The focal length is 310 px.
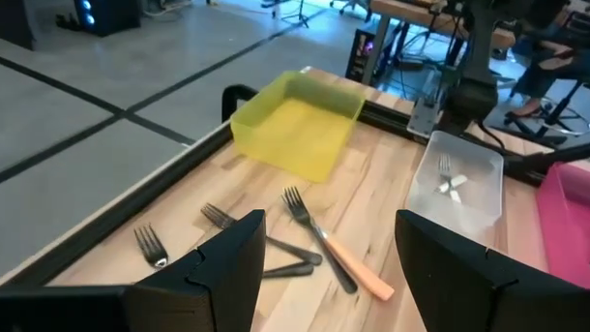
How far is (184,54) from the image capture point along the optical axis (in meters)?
2.736

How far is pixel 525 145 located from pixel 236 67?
2383mm

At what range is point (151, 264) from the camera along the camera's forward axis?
372 millimetres

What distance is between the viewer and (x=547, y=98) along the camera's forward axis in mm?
2509

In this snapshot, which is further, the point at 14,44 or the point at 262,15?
the point at 262,15

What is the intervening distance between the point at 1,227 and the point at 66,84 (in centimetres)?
123.0

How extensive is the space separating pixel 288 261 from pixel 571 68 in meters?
2.251

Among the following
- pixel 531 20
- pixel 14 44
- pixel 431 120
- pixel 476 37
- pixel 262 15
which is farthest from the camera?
pixel 262 15

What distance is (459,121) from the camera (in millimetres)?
596

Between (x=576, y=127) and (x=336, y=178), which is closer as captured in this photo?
(x=336, y=178)

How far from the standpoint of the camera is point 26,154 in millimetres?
1610

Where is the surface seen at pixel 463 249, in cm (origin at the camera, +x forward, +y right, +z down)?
(7.3, 4.0, 2.0)

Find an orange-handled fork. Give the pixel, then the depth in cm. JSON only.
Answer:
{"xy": [334, 249], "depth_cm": 41.3}

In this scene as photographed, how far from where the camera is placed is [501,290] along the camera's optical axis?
0.056m

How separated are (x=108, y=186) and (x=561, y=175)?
5.542 feet

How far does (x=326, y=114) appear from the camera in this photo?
68.8 centimetres

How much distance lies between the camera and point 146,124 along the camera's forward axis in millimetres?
1928

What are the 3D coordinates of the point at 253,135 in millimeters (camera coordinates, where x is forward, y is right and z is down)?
(510, -66, -48)
